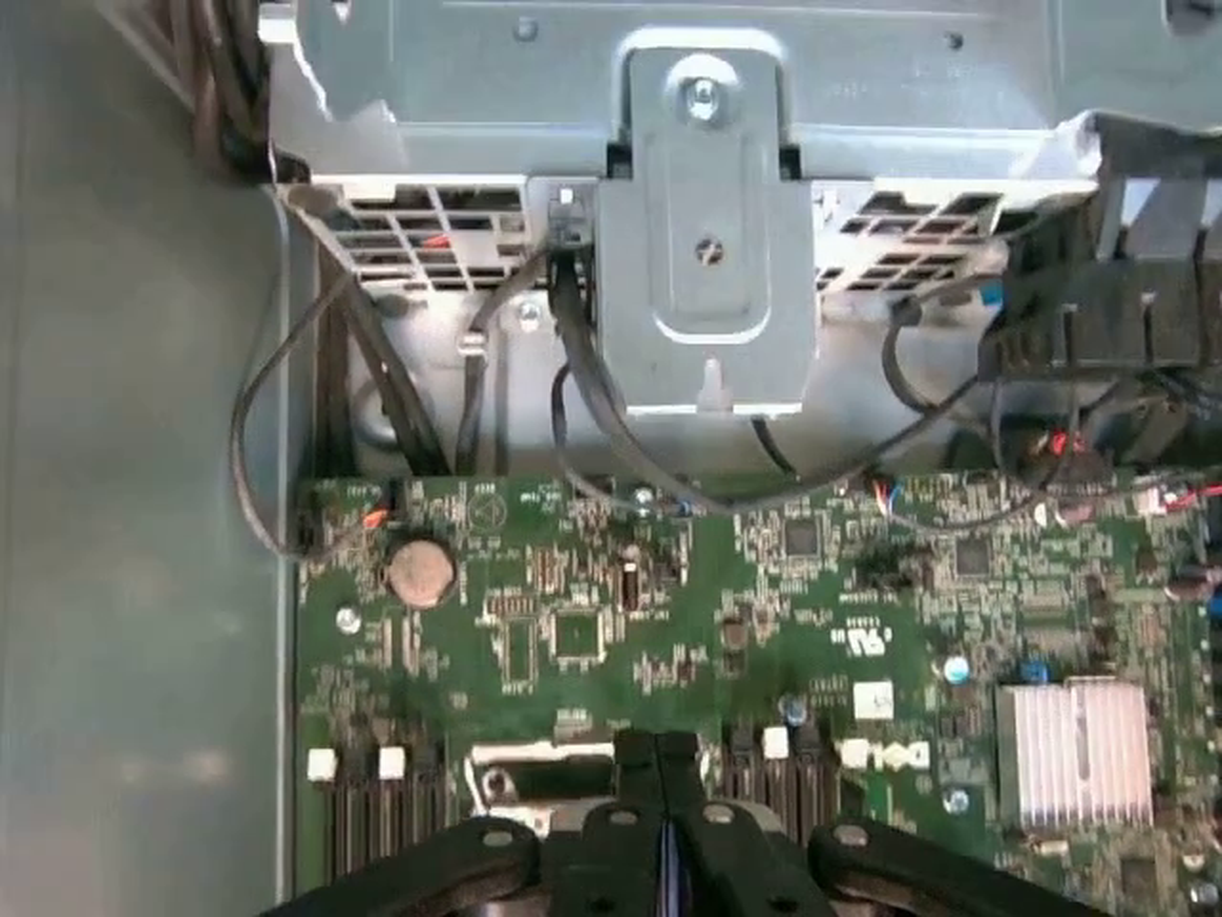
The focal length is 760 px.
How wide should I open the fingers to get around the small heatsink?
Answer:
1.9 in
